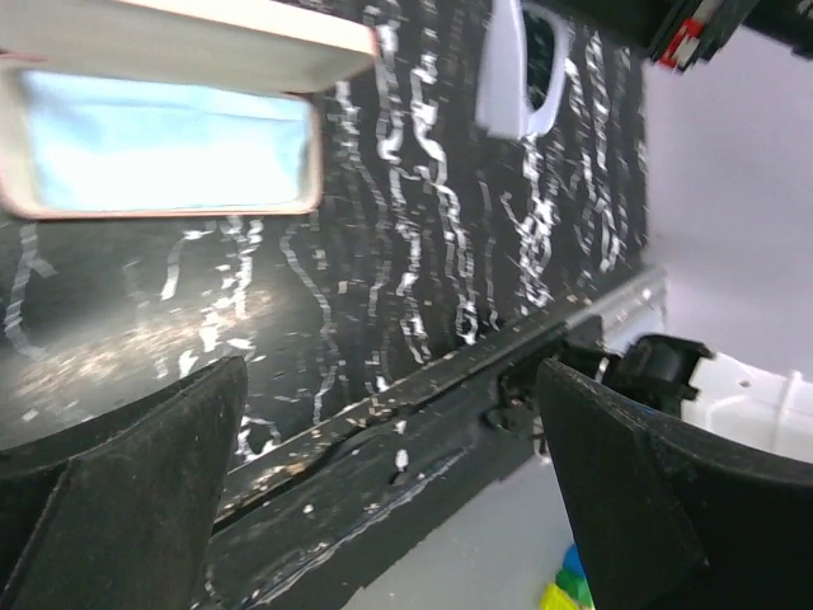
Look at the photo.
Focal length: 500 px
**Question:** Quick check: the light blue cloth at x=117, y=145 wider than 3 centimeters? True or false?
**Answer:** True.

